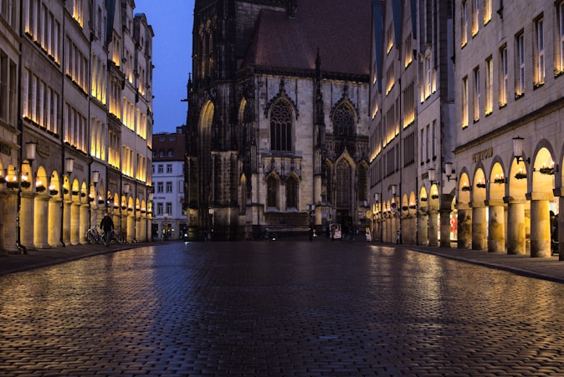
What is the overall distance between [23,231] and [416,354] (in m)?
30.9

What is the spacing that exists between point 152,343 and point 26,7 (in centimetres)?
2992

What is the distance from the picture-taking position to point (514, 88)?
31625mm

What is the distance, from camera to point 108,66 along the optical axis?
59.2 meters

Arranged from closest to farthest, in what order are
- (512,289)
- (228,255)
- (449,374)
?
(449,374), (512,289), (228,255)

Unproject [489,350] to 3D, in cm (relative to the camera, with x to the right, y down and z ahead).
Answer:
(206, 161, 843)

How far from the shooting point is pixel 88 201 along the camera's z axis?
1968 inches

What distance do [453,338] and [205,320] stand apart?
344 cm

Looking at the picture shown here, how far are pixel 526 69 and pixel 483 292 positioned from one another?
1632 centimetres

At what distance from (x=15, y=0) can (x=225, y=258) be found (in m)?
13.1

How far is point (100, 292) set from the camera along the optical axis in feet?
52.6

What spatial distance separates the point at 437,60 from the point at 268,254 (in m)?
13.8

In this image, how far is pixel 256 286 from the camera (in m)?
17.6

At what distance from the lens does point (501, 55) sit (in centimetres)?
3351

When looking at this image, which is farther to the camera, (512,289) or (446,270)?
(446,270)

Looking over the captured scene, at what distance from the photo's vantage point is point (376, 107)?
75679mm

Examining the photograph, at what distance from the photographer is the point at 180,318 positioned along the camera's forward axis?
11.5 meters

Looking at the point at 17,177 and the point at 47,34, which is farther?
the point at 47,34

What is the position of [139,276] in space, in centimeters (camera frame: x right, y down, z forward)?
(-348, 215, 2119)

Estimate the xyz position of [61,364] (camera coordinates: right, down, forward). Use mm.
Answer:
(-1975, 1584, 7814)

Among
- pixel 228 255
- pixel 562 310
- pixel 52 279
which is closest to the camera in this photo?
pixel 562 310

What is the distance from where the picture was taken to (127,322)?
11.1m

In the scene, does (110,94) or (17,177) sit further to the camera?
(110,94)
